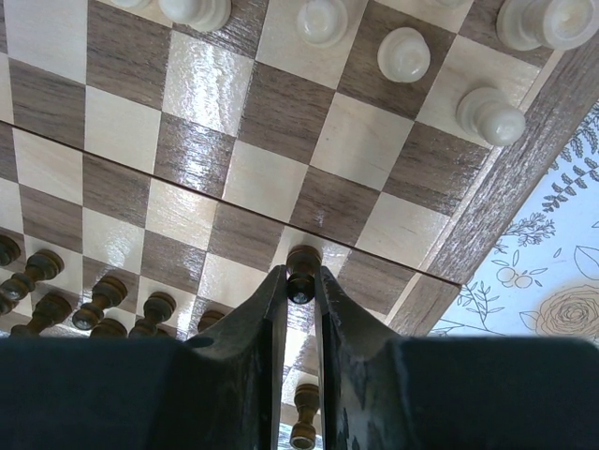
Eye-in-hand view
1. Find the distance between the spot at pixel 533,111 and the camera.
0.126 m
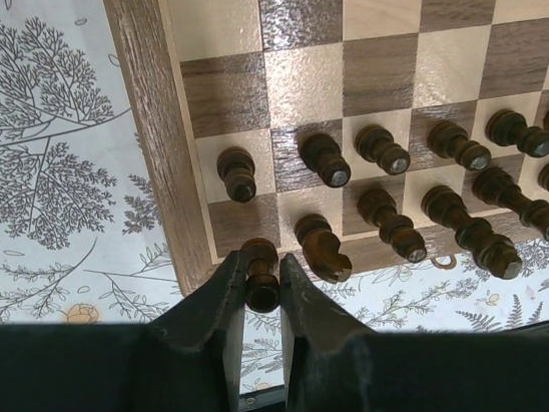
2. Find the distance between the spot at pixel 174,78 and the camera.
0.143 m
